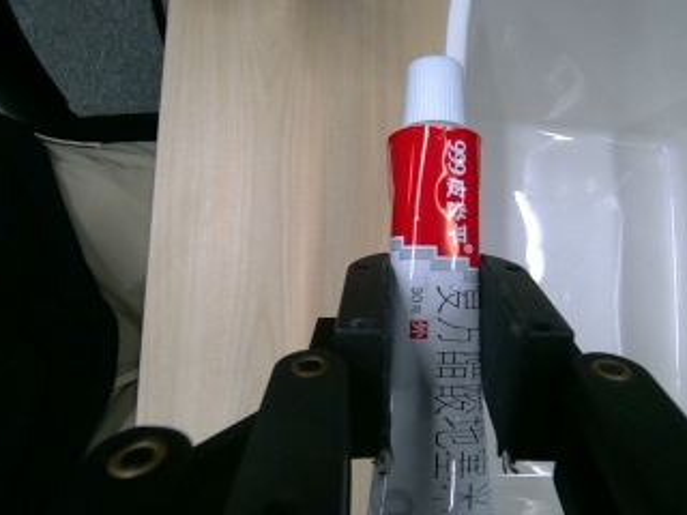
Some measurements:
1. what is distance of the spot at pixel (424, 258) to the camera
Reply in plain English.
From the viewpoint of this photo, the spot at pixel (424, 258) is 8.2 cm away.
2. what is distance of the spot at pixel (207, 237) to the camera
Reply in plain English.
From the viewpoint of this photo, the spot at pixel (207, 237) is 29.3 cm away.
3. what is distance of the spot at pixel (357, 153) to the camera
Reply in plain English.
From the viewpoint of this photo, the spot at pixel (357, 153) is 29.9 cm away.
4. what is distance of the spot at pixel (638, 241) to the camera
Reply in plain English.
From the viewpoint of this photo, the spot at pixel (638, 241) is 27.7 cm away.
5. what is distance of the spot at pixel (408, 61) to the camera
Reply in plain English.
From the viewpoint of this photo, the spot at pixel (408, 61) is 30.9 cm away.
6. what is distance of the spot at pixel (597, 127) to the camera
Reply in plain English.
From the viewpoint of this photo, the spot at pixel (597, 127) is 28.3 cm away.
